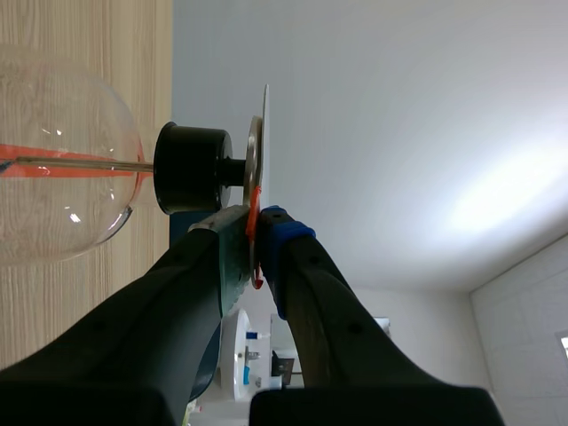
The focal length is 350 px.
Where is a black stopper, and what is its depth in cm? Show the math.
Position in the image: (196, 172)
Endpoints: (199, 128), (199, 210)
Apparent span = 210 - 128 = 82 px
Real span ≈ 3.4 cm
Distance = focal length × real span / apparent span = 350 × 3.4 / 82 = 14.5 cm
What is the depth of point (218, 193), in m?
0.141
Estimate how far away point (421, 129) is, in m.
1.333
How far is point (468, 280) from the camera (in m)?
2.662
